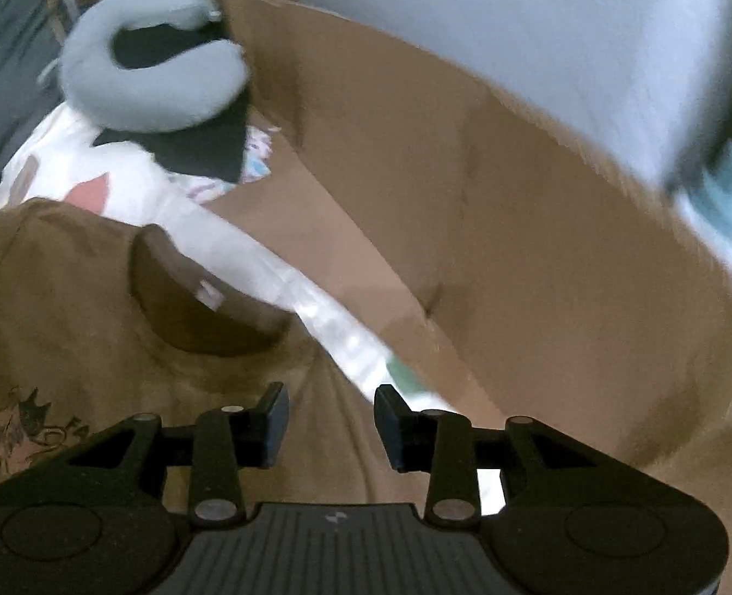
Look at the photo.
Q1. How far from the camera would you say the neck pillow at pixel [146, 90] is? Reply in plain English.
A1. From the lens, the neck pillow at pixel [146, 90] is about 14.7 inches away.

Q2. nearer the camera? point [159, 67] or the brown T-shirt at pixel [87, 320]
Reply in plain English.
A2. Between point [159, 67] and the brown T-shirt at pixel [87, 320], the one more in the foreground is the brown T-shirt at pixel [87, 320].

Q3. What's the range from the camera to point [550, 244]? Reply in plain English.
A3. The camera is separated from point [550, 244] by 8.3 inches.

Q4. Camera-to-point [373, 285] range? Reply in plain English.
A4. Measured from the camera, point [373, 285] is 15.4 inches away.

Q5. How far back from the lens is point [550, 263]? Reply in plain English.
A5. In camera coordinates, point [550, 263] has a depth of 8.5 inches.

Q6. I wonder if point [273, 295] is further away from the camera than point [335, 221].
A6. Nope.

